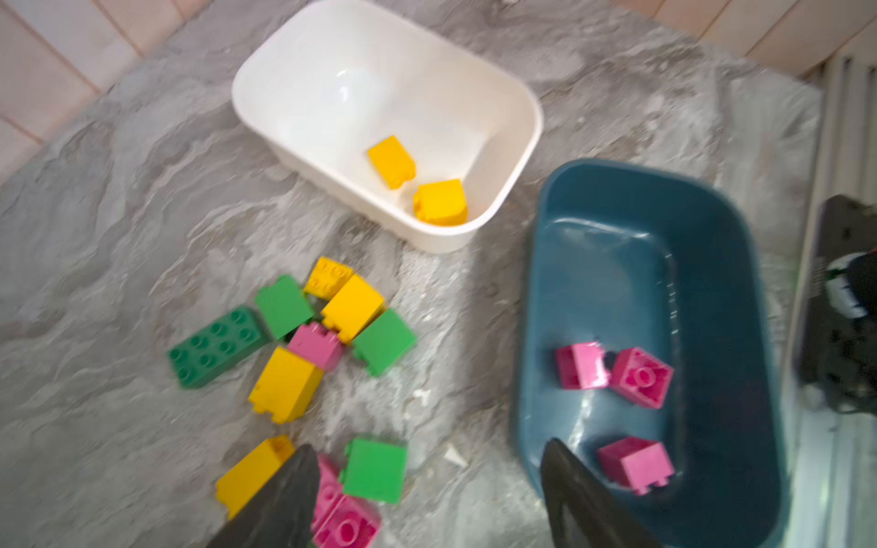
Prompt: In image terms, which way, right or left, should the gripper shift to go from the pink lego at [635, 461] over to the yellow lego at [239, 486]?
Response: left

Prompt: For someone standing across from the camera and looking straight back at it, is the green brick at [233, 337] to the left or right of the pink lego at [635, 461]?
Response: right

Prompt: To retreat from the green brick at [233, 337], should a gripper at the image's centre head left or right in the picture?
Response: right

